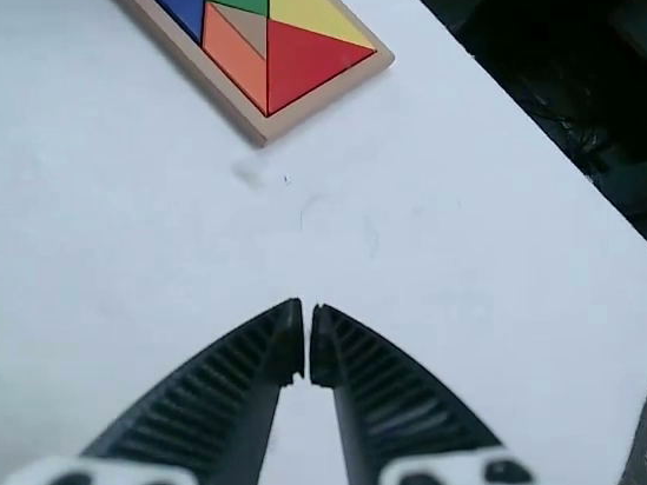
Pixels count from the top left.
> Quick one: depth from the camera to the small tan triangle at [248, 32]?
30.0 cm
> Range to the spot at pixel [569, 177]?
36.9 cm
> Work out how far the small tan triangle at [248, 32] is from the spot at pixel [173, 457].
26.5 cm
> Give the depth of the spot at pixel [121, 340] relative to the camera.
20.4 cm
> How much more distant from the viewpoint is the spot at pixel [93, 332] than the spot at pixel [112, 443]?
11.4 cm
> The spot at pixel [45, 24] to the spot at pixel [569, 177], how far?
33.1 cm
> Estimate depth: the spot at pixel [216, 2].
30.1 cm
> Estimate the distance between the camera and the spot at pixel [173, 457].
8.5 cm
